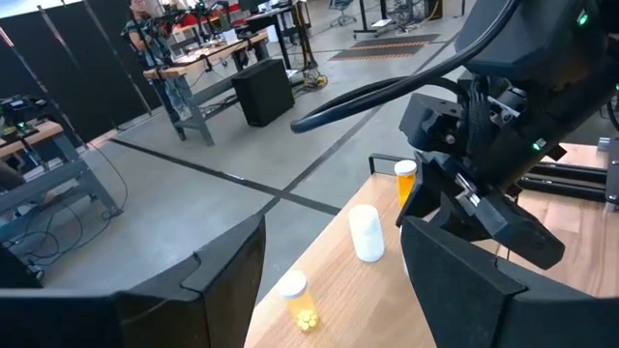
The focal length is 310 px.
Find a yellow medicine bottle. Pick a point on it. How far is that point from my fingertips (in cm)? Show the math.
Where the fingertips would meet: at (340, 231), depth ≈ 11.0 cm
Yellow medicine bottle: at (293, 281), depth ≈ 28.4 cm
Ahead = object depth - fingertip depth = 28.4 - 11.0 = 17.4 cm
Right of the fingertips ≈ -2.6 cm
Down from the fingertips ≈ 7.6 cm
Distance = √(ahead² + right² + down²) = √(17.4² + (-2.6)² + 7.6²) = 19.2 cm
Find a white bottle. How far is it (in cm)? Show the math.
Pixel: (366, 231)
Edge pixels: (352, 236), (381, 230)
Size in pixels = √((381 - 352)² + (236 - 230)²) = 30 px
True size ≈ 3.2 cm
Depth = focal length × true size / size in pixels = 310 × 3.2 / 30 = 33.1 cm
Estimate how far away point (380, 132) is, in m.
2.709
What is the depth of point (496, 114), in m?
0.224
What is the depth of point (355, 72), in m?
4.160
